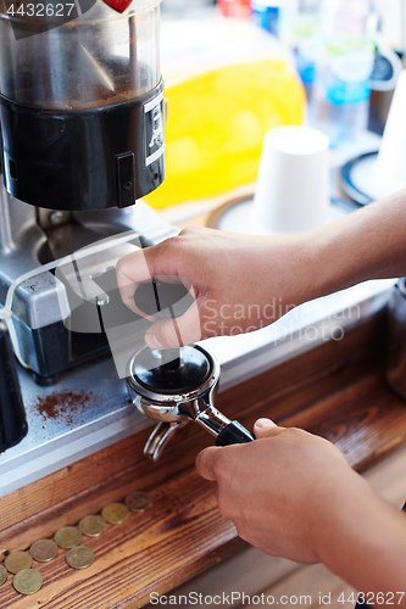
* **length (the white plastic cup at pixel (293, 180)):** 9.5cm
